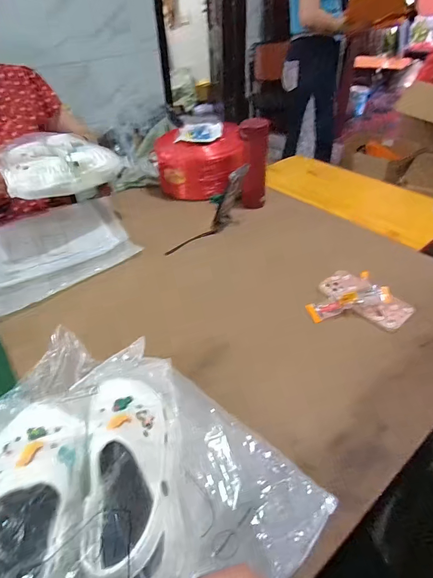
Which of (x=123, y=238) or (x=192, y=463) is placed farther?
(x=123, y=238)

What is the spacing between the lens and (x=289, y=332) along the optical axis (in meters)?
0.592

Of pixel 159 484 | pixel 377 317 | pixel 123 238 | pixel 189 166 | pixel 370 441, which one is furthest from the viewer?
pixel 189 166

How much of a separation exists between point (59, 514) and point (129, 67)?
2.463 meters

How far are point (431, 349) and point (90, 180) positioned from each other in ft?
2.432

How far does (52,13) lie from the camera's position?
1.805m

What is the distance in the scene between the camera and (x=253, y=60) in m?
2.451

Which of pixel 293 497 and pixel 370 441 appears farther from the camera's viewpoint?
pixel 370 441

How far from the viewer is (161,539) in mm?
339

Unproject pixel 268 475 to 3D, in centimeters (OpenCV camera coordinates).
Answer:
(6.5, 23.2, 44.1)

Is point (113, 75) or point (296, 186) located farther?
point (113, 75)

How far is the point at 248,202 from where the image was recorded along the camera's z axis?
900 millimetres

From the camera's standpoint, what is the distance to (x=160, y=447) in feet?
1.358

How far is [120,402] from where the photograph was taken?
447 millimetres

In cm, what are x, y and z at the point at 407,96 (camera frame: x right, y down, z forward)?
(100.7, -101.7, 186.7)

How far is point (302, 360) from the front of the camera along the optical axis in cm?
56.7

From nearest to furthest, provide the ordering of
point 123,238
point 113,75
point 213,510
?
1. point 213,510
2. point 123,238
3. point 113,75

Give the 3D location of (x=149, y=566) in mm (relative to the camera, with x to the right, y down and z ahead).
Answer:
(-59, 245, 312)

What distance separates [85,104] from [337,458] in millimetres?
2324

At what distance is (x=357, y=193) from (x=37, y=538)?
100.6cm

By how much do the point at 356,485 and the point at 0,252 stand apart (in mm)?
832

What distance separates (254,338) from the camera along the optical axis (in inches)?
23.38

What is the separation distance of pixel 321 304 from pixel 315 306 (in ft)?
0.042
